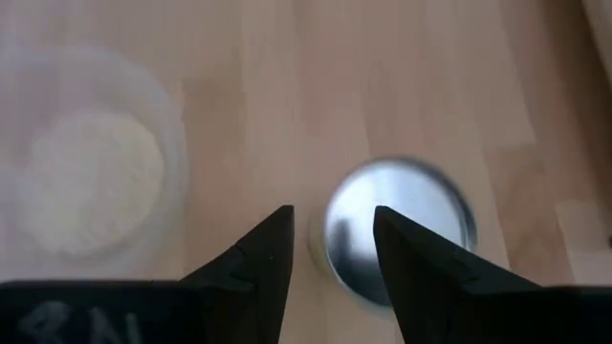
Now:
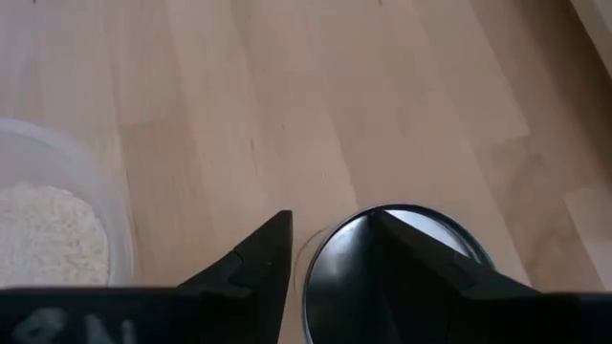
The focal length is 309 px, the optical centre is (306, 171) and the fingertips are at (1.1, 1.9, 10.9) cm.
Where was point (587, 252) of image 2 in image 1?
[567, 255]
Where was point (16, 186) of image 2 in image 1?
[97, 113]
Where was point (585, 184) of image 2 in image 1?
[578, 196]
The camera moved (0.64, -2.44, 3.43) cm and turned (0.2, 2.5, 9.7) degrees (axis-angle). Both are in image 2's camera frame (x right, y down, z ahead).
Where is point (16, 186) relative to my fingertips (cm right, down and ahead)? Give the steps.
Match in image 1: (97, 113)
Lens distortion: small
With the camera's turn undone = (97, 113) rotated by (-0.2, -2.5, -9.7) degrees = (70, 151)
Shift in x = 70 - 16 = 54 px
Pixels from centre = 70 - 306 = -236 px
Depth = (focal length * move right - pixels from centre * move ahead) / shift = (309 * 0.64 - (-236) * 3.43) / 54 = (197.76 - (-809.48)) / 54 = 1007.24 / 54 = 18.7 cm
Right of the camera: about -17.8 cm
Down from the camera: about 0.9 cm
From the fingertips = (right, down, depth) - fingertips = (-17.8, 0.9, 18.7) - (1.1, 1.9, 10.9) = (-18.9, -1.0, 7.8) cm
Between the fingers? no
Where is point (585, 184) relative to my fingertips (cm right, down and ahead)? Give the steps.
Match in image 1: (578, 196)
Lens distortion: small
With the camera's turn undone = (578, 196) rotated by (-0.2, -2.5, -9.7) degrees = (555, 153)
Shift in y = 153 - 184 = -31 px
Pixels from centre = 153 - 171 = -18 px
Depth = (focal length * move down - pixels from centre * move ahead) / shift = (309 * (-2.44) - (-18) * 3.43) / (-31) = (-753.96 - (-61.74)) / (-31) = -692.22 / (-31) = 22.3 cm
Right of the camera: about 20.4 cm
Down from the camera: about 1.0 cm
From the fingertips = (right, down, depth) - fingertips = (20.4, 1.0, 22.3) - (1.1, 1.9, 10.9) = (19.3, -0.9, 11.4) cm
Between the fingers? no
